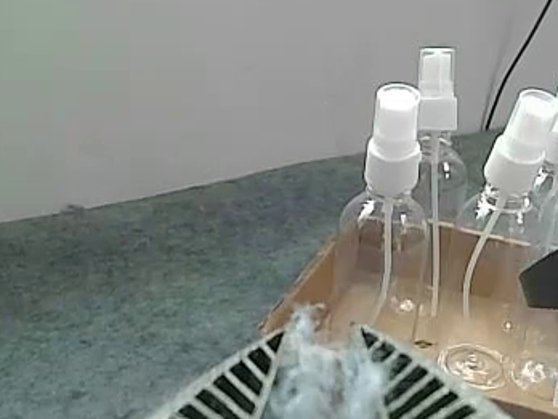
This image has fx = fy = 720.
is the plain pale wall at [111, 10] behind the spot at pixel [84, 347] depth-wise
Yes.
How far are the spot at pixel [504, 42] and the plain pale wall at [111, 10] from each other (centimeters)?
39.5 centimeters.
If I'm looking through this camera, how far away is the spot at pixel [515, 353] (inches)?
15.9 inches.
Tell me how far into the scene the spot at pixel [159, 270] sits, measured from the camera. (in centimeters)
48.8 centimeters.
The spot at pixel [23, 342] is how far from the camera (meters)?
0.401 meters.
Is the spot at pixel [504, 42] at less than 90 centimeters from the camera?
Yes.
